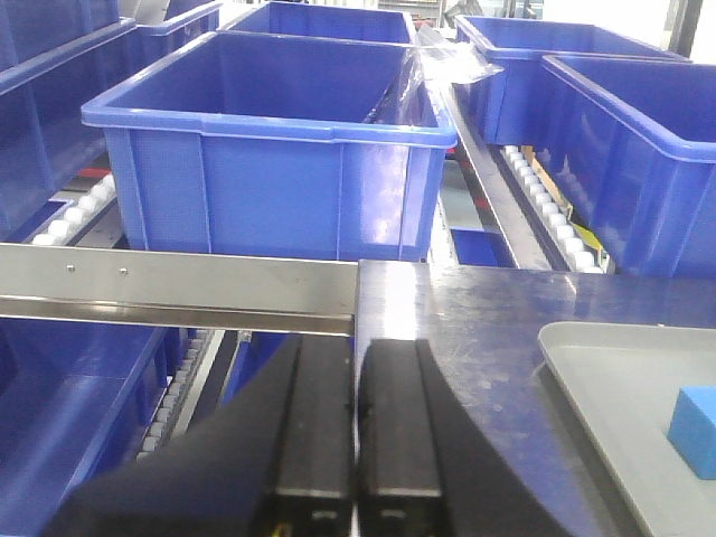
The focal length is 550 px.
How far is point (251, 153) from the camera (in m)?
0.523
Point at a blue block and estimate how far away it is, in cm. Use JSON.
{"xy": [696, 431], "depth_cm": 29.5}
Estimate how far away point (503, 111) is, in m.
0.961
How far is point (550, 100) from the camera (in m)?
0.887
